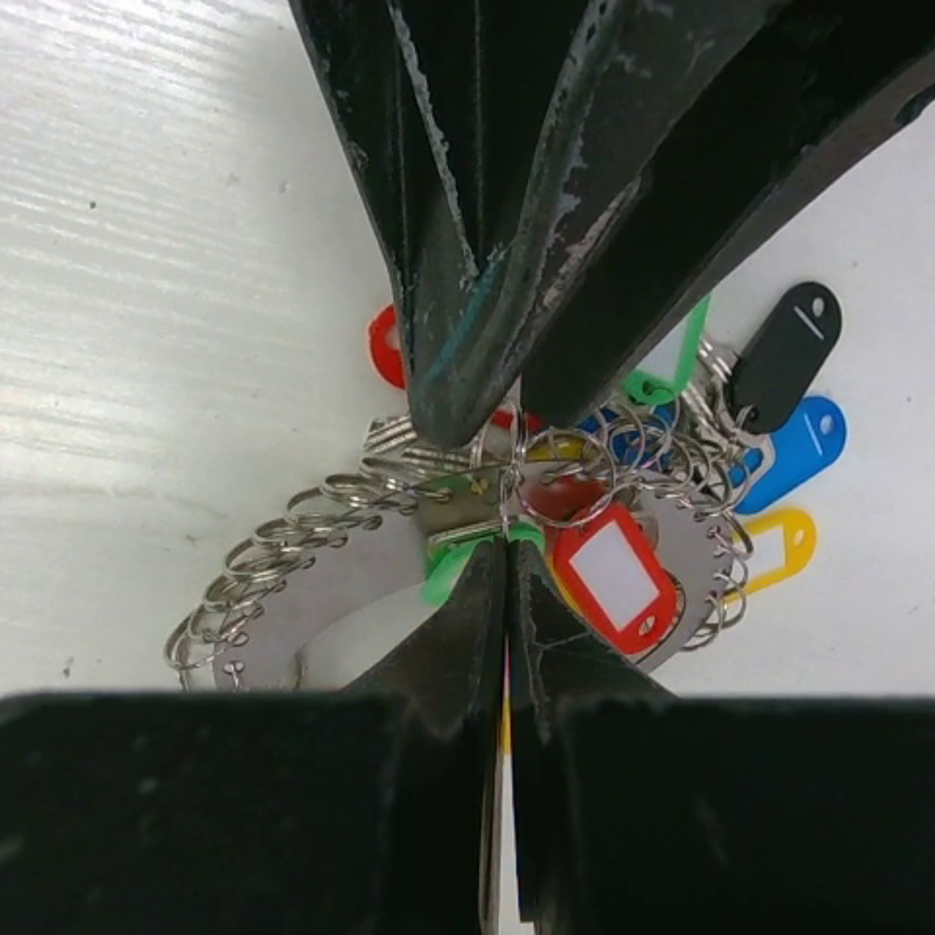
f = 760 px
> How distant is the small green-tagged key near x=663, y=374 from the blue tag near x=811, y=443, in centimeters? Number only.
6.0
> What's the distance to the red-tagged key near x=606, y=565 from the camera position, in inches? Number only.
6.9
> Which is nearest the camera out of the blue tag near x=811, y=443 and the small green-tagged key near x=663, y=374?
small green-tagged key
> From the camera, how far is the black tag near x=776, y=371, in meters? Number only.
0.211
